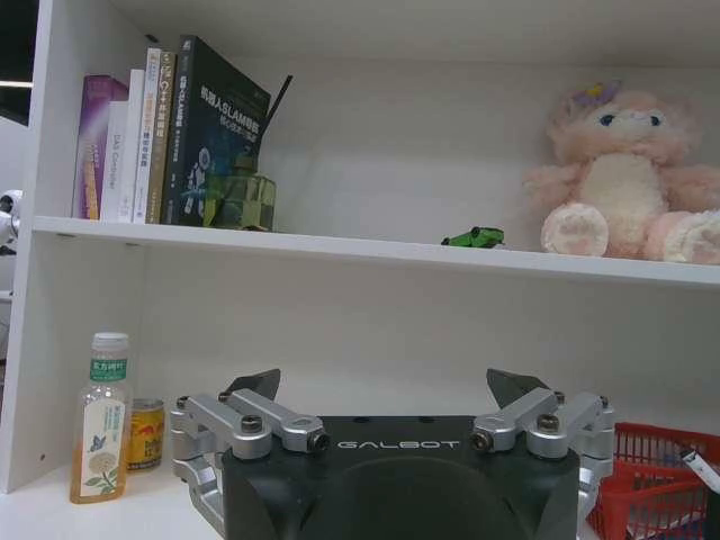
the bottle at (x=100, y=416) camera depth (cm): 54
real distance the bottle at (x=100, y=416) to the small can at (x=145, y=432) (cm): 10
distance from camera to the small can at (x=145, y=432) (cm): 62
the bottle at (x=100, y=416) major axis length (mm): 209
